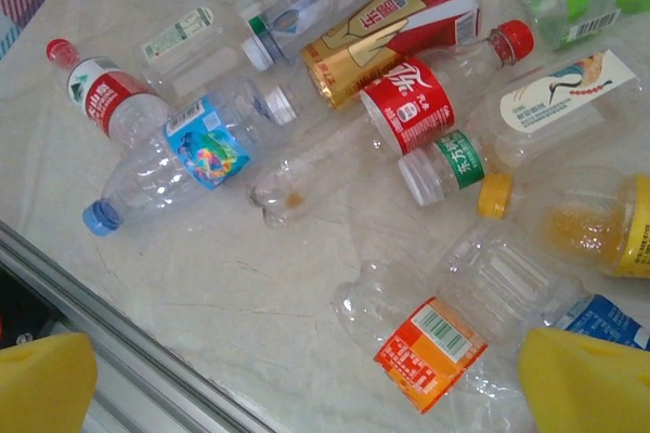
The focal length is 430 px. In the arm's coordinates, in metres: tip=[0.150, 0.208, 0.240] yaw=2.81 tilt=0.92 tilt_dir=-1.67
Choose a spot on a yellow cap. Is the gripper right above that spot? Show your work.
Yellow cap: at (496, 186)
Where the gripper would land: (395, 372)
Error right in the image ≈ 0.075 m
Error up in the image ≈ 0.110 m
Image right, in the arm's axes = (cos(yaw), sin(yaw)) = (cos(2.81), sin(2.81)) = (-0.946, 0.326)
Image up, in the arm's axes = (-sin(yaw), cos(yaw)) = (-0.326, -0.946)
Move = error right · image right + error up · image up = 0.075 · (-0.946, 0.326) + 0.110 · (-0.326, -0.946) = (-0.107, -0.080) m
New position = tip + move = (0.150, 0.208) + (-0.107, -0.080) = (0.043, 0.128) m
Distance to move = √((-0.107)² + (-0.080)²) = 0.134 m
Lined up (within 0.02 m)? 0.134 ≥ 0.02, so no
